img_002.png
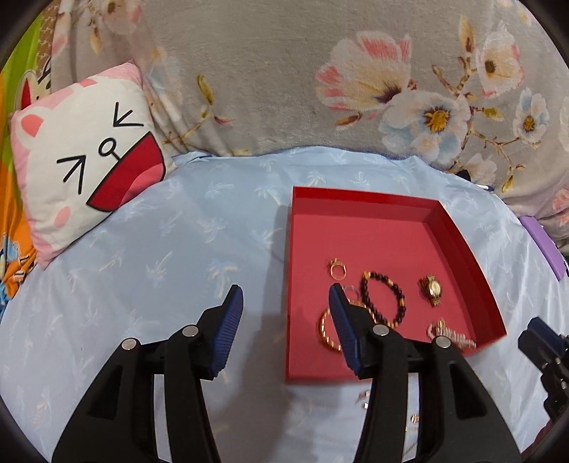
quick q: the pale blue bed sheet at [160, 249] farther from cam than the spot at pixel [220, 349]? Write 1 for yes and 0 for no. 1
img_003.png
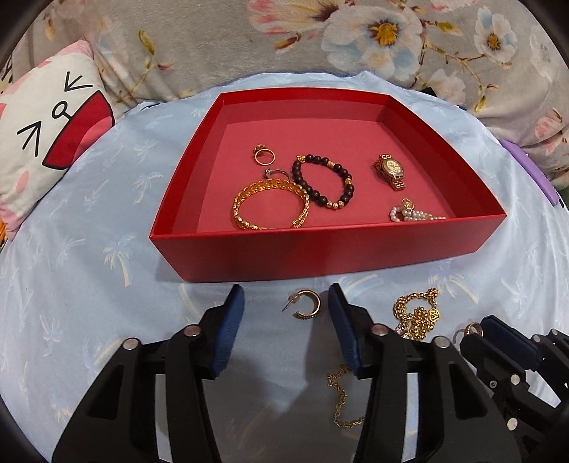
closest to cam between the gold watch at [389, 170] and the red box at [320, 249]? The red box
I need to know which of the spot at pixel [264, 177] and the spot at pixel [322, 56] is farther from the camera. The spot at pixel [322, 56]
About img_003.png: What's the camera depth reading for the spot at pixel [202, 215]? 16.6cm
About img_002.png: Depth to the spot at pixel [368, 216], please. 32.1cm
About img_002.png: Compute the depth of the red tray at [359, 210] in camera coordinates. 31.5cm
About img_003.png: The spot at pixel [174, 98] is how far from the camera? 38.5cm
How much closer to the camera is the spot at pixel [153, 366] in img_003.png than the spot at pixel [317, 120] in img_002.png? 33.5cm
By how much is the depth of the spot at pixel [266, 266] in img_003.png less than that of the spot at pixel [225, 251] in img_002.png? 15.4cm
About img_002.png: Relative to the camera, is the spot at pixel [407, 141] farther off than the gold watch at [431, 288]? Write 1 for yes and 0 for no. 1
